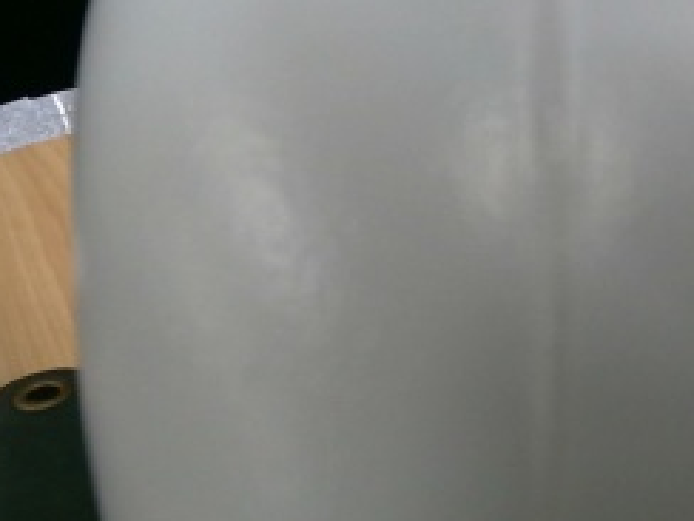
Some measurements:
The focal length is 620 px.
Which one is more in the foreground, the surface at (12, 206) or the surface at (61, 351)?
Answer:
surface at (61, 351)
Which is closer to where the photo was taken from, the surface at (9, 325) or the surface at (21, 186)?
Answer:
surface at (9, 325)
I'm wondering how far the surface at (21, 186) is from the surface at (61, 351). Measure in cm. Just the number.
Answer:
16.0
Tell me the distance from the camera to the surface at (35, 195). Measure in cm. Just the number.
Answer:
46.0
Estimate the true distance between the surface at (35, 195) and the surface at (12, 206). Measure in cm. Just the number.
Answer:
1.8
